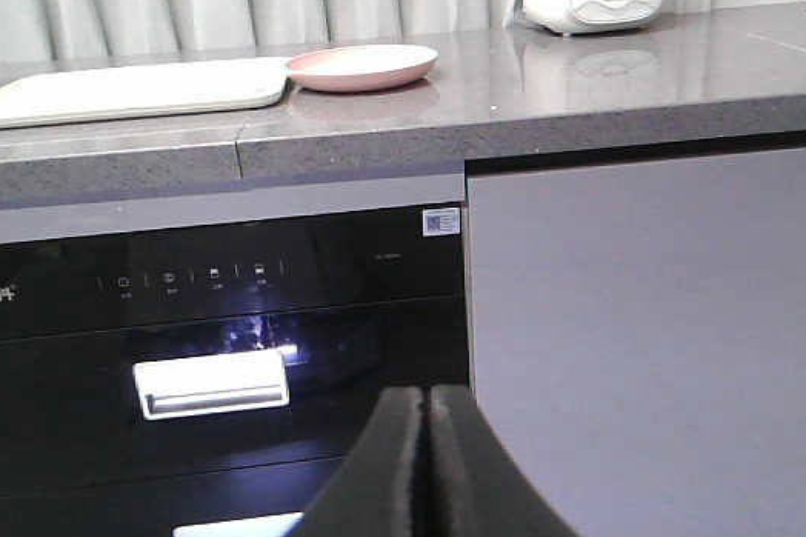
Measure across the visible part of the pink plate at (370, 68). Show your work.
Actual size ≈ 18.9 cm
Opposite edges: (286, 68), (431, 68)
Size in pixels = 431 - 286 = 145 px
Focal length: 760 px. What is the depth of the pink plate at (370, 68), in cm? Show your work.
Distance = focal length * actual size / size in pixels = 760 * 18.9 / 145 = 99.1 cm
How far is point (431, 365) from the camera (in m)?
0.93
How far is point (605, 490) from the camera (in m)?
1.04
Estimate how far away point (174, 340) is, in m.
0.88
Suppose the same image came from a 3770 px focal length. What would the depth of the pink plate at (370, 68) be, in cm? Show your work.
Distance = focal length * actual size / size in pixels = 3770 * 18.9 / 145 = 491.4 cm
